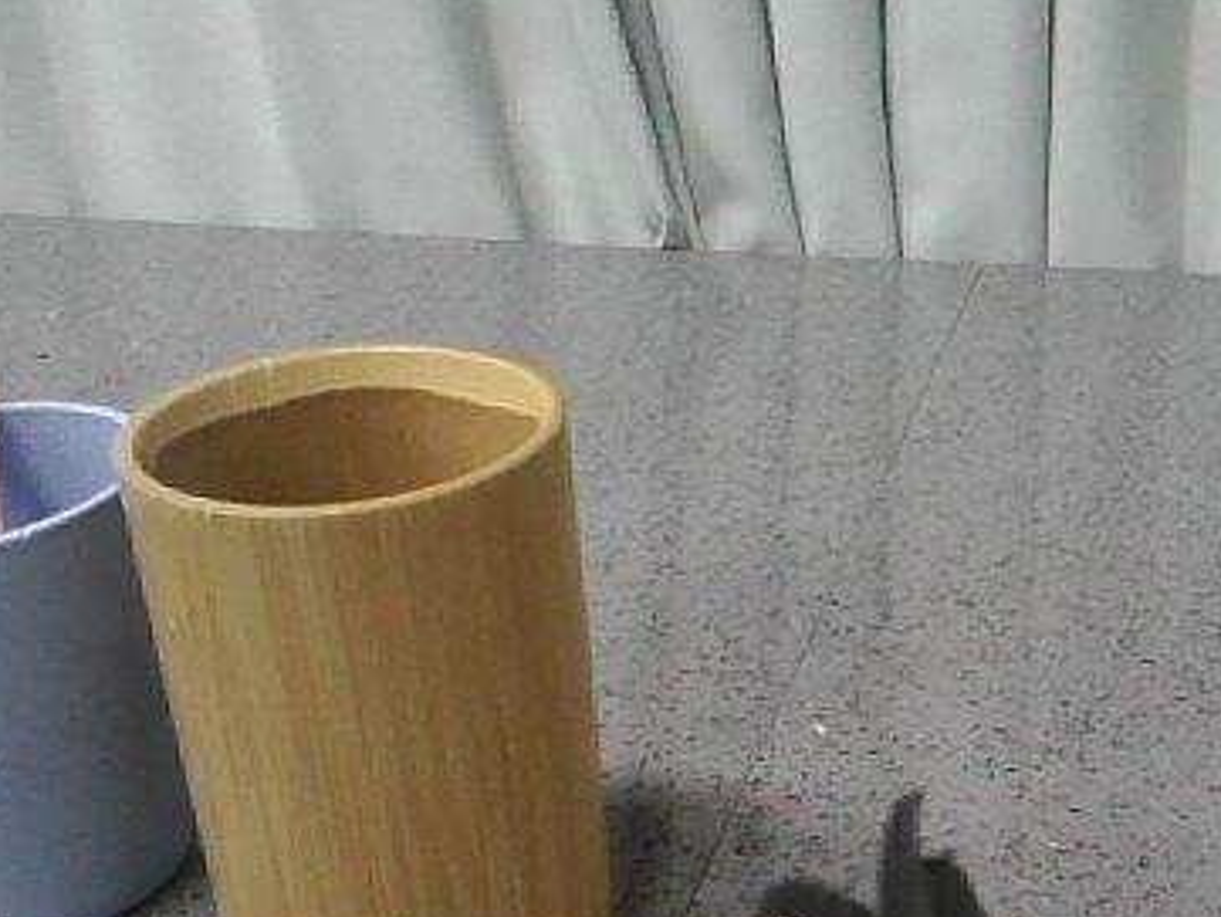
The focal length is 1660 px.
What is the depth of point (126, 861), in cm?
37.8
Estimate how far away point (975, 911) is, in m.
0.106
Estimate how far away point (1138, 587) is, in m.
0.512
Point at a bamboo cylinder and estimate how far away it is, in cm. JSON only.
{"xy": [350, 516], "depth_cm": 28.1}
